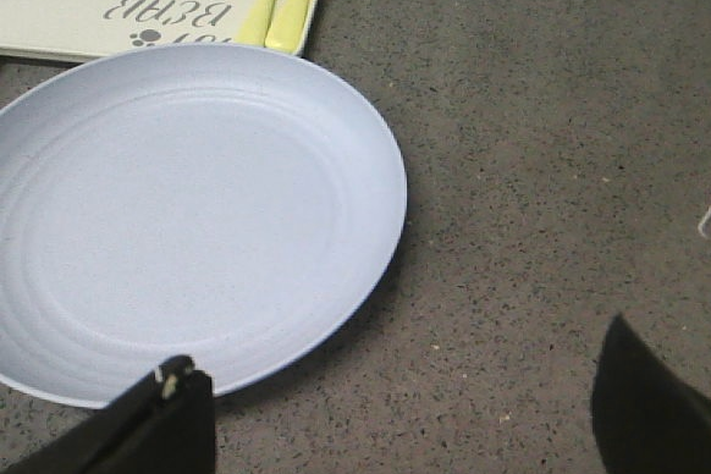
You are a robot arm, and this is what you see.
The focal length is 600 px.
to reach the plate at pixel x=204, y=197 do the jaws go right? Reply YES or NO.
NO.
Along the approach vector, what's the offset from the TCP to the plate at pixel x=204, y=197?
21.5 centimeters more.
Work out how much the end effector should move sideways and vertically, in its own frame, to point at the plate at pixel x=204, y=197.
Go 10.4 centimeters to the left and 2.8 centimeters down.
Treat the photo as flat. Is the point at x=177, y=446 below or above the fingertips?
The point at x=177, y=446 appears below the fingertips in the photo.
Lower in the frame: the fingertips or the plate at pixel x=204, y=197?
In the frame, the fingertips appear lower than the plate at pixel x=204, y=197.
